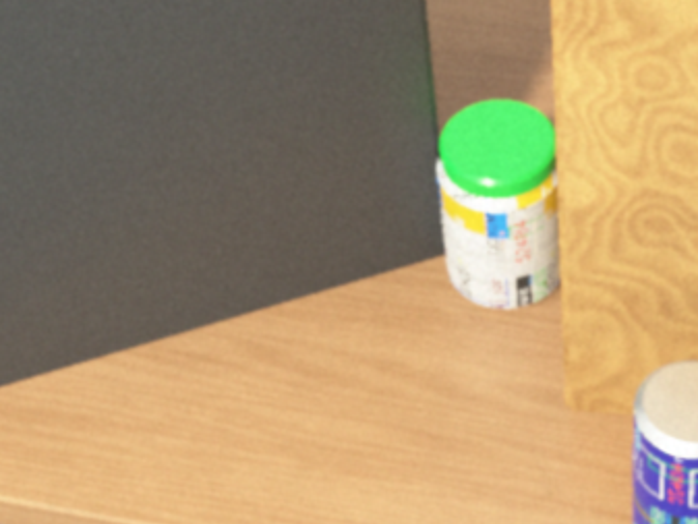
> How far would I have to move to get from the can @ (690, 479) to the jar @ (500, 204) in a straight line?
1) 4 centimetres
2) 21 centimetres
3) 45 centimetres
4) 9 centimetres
2
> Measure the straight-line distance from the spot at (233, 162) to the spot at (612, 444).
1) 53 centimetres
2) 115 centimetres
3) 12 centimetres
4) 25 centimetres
4
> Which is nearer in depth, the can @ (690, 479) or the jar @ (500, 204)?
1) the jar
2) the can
2
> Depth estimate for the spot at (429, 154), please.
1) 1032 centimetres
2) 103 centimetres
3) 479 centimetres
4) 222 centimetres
2
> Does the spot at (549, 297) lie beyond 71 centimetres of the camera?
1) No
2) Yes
2
